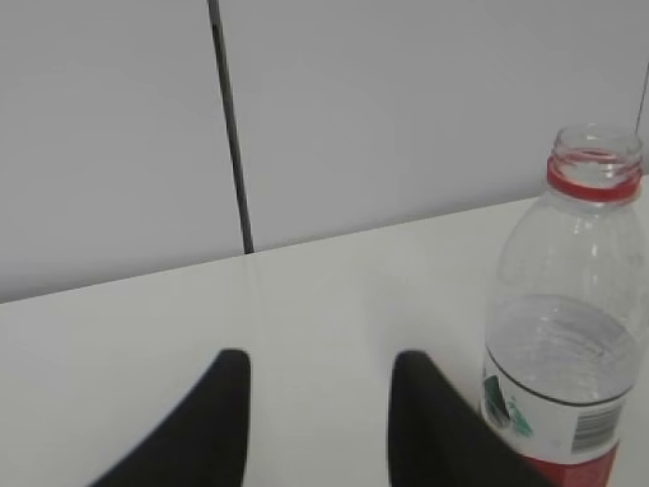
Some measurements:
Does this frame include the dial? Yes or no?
No
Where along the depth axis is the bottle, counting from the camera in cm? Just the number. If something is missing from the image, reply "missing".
24.1
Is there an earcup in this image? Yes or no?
No
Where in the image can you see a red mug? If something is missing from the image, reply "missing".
missing
